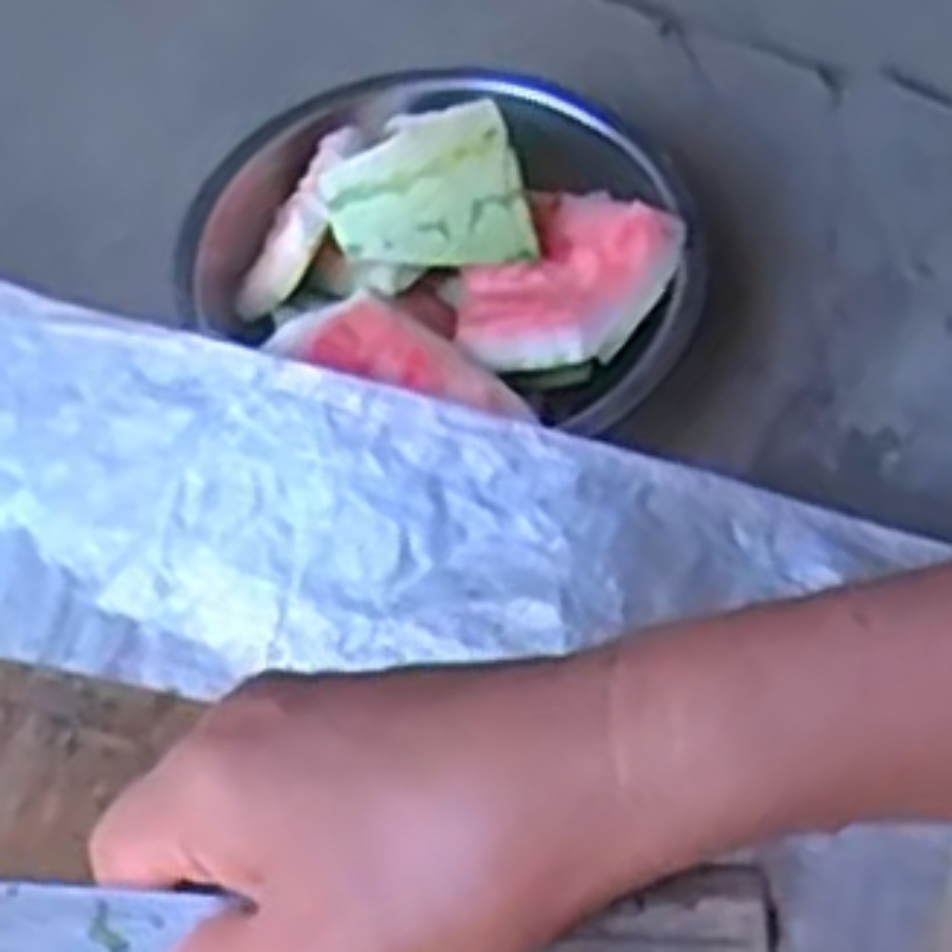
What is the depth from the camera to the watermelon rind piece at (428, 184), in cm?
91.5
